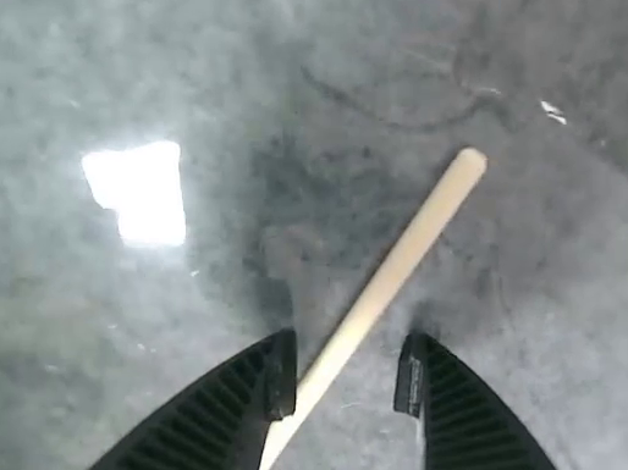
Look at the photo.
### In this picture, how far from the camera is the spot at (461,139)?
Approximately 101 mm.

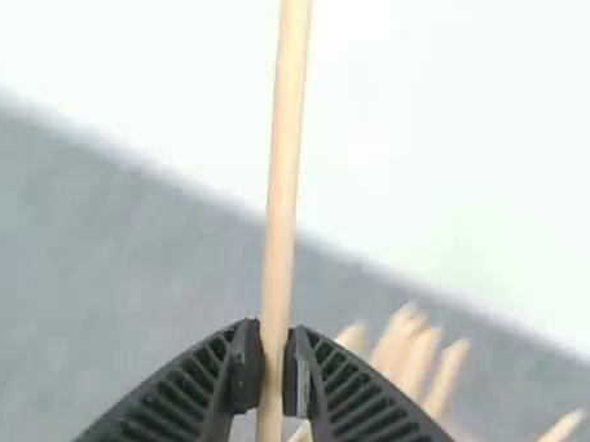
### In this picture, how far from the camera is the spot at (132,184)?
Approximately 487 mm.

